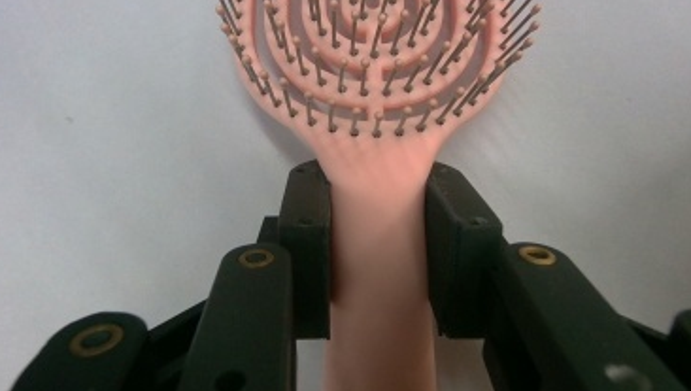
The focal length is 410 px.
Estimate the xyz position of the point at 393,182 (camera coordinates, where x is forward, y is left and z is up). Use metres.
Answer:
(0.084, -0.010, 0.003)

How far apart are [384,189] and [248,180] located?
0.05m

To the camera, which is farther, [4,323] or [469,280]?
[4,323]

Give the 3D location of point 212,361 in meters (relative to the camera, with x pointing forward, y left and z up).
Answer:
(0.051, 0.017, -0.021)

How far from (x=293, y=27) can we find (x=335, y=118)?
2.5 cm

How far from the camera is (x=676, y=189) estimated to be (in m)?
0.11

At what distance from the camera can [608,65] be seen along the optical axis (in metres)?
0.11

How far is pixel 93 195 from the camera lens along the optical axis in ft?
0.39

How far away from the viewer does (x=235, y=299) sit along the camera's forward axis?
61mm

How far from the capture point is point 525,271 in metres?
0.07

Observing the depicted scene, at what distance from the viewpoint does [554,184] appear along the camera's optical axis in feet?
0.36

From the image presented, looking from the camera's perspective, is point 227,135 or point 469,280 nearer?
point 469,280

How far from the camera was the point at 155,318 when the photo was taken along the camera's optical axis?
11.2 cm

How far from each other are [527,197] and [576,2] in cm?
5.6

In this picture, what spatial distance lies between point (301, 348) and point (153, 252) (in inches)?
1.96

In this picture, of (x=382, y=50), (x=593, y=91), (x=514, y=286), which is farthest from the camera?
(x=593, y=91)

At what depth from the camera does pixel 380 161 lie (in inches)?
3.29

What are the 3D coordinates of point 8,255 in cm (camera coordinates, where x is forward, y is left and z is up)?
(11.7, 9.8, -1.8)

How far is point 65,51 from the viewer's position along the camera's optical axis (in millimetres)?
123

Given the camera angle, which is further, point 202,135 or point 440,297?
point 202,135

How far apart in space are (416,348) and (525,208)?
0.05 metres

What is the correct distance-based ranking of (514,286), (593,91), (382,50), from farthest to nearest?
(593,91), (382,50), (514,286)

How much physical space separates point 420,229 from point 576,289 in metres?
0.03
